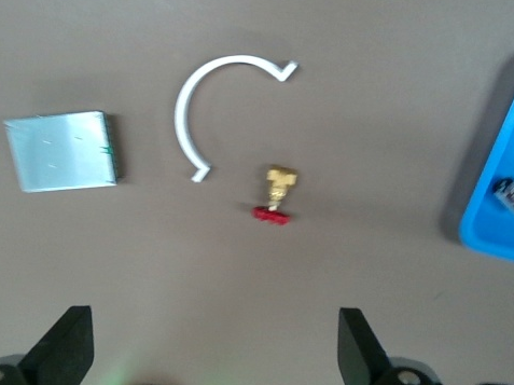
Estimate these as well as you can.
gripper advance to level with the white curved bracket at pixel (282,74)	36.2 centimetres
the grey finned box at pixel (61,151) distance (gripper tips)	44.9 centimetres
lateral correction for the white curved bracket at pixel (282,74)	Right
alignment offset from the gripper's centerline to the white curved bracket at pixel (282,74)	Right 6.0 centimetres, then up 15.0 centimetres
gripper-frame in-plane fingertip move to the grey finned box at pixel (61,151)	Left 22.5 centimetres, then up 5.5 centimetres
